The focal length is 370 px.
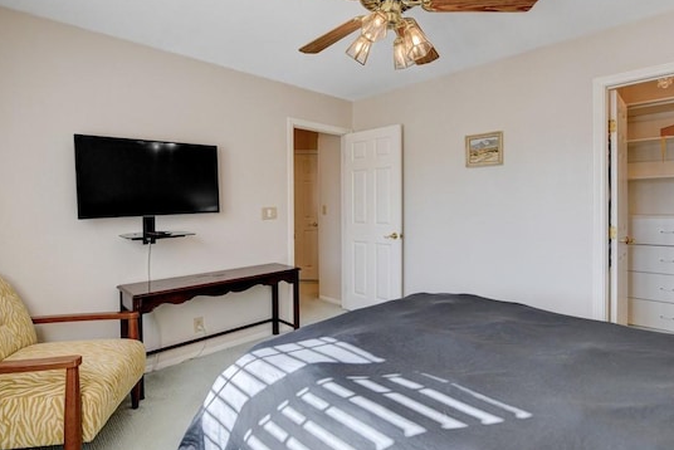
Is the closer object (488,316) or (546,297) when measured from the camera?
(488,316)

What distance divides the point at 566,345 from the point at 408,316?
688 mm

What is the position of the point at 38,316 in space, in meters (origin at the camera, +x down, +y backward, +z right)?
(0.57, -2.45, -1.87)

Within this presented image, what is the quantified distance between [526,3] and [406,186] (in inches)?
89.2

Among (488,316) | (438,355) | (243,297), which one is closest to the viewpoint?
(438,355)

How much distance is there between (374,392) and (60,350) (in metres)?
1.88

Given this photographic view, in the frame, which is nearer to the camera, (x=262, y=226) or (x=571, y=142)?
(x=571, y=142)

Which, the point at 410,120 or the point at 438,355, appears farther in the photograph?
the point at 410,120

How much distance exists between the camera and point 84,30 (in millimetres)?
2523

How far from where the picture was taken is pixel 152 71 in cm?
283

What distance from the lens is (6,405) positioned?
5.37 feet

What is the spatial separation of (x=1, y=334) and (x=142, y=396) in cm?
84

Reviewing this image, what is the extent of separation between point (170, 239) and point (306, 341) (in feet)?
6.12

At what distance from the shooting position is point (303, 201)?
6.24m

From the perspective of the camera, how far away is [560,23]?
2.37 meters

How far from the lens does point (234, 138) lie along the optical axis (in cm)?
328

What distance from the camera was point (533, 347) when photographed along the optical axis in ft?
4.72

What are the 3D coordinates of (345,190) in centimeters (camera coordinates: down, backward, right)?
(-40, -426, 10)

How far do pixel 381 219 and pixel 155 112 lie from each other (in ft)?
7.39

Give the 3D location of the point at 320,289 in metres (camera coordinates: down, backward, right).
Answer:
(0.86, -5.01, -0.22)

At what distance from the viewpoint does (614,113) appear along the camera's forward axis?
255 centimetres

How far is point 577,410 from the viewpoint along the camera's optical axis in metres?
1.00

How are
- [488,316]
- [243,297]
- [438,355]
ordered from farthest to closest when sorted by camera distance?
[243,297], [488,316], [438,355]
